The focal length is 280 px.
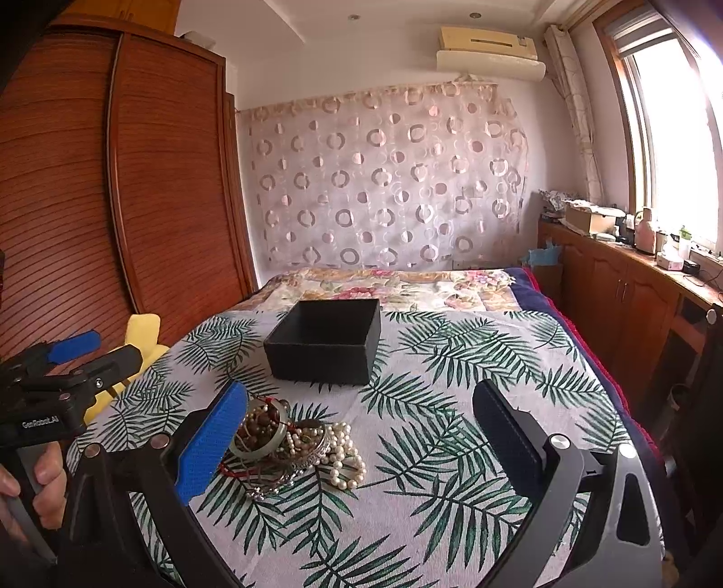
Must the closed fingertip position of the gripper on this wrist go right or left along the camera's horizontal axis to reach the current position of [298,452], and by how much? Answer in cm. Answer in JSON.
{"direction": "left", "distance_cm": 5.4}

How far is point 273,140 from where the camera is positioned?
1955mm

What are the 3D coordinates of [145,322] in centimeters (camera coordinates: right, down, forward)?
(-56.2, 4.6, 57.0)

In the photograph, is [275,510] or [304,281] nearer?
[275,510]

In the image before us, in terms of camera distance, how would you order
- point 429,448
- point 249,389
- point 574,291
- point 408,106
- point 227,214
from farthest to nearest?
point 408,106
point 574,291
point 227,214
point 249,389
point 429,448

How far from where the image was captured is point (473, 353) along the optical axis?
34.7cm

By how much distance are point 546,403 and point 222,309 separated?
1.362m

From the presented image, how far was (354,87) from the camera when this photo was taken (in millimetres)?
1701

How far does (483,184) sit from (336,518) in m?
2.197

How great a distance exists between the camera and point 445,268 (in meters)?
2.168

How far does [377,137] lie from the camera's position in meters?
1.841

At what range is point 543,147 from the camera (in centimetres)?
158.4

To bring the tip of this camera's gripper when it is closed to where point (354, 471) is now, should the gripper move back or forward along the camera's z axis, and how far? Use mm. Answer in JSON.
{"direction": "forward", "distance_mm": 81}

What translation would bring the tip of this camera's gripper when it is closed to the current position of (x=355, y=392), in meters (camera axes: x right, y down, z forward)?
(-0.007, 0.064, 0.179)

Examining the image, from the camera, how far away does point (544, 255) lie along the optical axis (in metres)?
1.550

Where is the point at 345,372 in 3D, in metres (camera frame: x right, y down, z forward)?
(-0.017, 0.077, 0.312)

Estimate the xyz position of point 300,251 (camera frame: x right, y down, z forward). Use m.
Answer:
(-0.514, -0.458, 2.323)

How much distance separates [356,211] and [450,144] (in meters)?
0.916

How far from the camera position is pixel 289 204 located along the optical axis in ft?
7.109

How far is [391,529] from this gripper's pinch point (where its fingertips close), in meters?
0.134

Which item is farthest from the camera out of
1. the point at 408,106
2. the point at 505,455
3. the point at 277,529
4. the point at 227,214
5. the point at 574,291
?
the point at 408,106

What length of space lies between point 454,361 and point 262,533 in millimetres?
292

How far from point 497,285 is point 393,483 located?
1.270 metres

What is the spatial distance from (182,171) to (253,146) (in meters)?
1.341

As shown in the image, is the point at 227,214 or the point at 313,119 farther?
the point at 313,119

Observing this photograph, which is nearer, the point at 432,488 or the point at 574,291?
the point at 432,488

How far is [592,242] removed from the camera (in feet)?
3.770
